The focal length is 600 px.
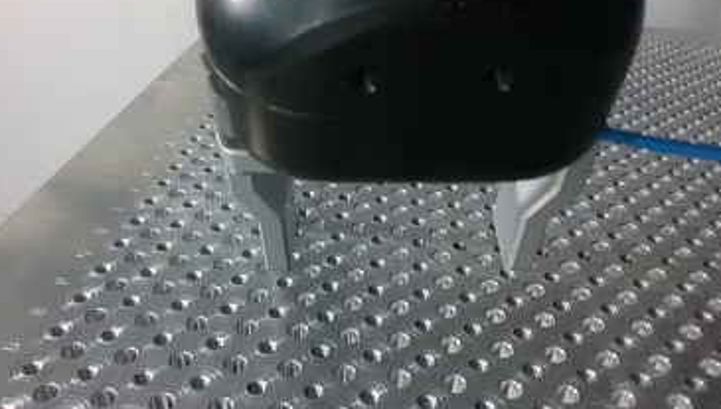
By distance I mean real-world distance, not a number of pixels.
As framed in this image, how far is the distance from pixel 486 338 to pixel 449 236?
74 millimetres

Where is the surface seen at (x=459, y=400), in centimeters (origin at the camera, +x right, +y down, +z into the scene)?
(3.5, 6.9, 20.9)

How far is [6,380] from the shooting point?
205mm

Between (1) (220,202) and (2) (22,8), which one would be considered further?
(2) (22,8)

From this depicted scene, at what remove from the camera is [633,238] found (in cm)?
30.9

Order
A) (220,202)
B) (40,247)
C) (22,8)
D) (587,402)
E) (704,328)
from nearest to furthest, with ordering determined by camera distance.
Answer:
(587,402) → (704,328) → (40,247) → (220,202) → (22,8)

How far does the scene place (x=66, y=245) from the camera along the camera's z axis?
27.5 cm

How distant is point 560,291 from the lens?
266 mm

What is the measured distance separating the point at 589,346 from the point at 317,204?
0.152 m

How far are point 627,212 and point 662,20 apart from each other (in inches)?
37.58

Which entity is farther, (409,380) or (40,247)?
(40,247)

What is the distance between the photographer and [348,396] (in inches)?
8.18

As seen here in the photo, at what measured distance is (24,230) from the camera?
0.285 meters

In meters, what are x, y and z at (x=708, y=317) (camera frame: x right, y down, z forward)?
(0.148, 0.048, 0.257)

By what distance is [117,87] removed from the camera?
1.265 m

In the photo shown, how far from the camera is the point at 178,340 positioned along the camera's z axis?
22.7 cm

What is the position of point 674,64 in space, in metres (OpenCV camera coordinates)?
(0.299, -0.133, 0.583)

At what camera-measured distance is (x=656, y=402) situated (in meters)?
0.214

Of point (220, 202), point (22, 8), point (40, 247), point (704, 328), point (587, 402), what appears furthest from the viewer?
point (22, 8)

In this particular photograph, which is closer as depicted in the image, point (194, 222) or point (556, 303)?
point (556, 303)

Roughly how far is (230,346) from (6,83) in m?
1.295

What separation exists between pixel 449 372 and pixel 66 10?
1.216 m

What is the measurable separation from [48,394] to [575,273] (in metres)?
0.222
